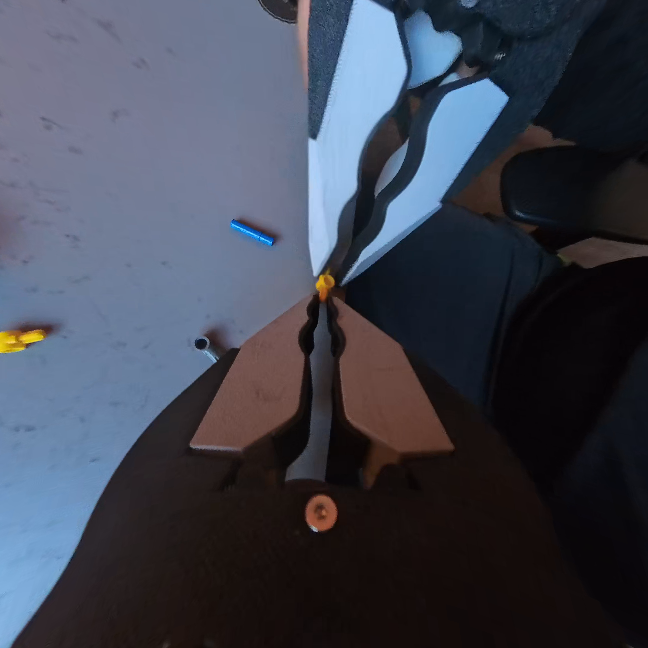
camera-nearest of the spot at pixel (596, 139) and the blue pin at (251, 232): The blue pin at (251, 232).
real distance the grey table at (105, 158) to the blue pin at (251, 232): 0.08 metres.
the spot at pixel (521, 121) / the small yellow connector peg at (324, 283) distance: 0.10 metres.
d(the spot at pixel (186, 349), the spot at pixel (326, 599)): 0.12 metres.
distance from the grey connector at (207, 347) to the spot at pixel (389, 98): 0.13 metres.
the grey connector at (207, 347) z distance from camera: 0.13 metres.
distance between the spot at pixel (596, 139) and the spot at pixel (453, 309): 0.19 metres.
